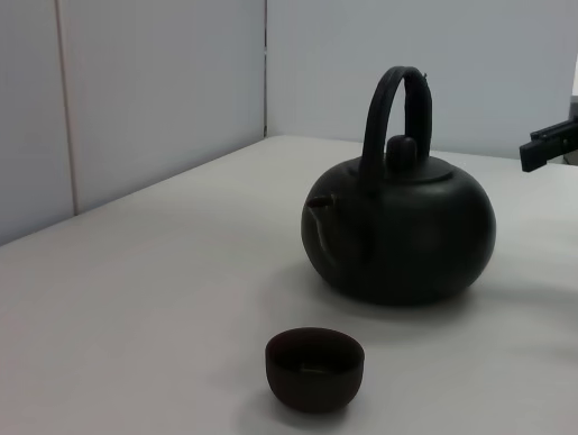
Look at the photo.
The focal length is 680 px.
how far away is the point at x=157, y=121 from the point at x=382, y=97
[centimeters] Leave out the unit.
37.3
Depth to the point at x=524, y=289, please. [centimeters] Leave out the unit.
49.9
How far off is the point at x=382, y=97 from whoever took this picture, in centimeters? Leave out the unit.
43.6
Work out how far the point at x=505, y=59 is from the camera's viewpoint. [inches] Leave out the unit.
32.9
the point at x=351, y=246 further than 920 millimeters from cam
No
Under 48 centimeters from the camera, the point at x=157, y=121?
No
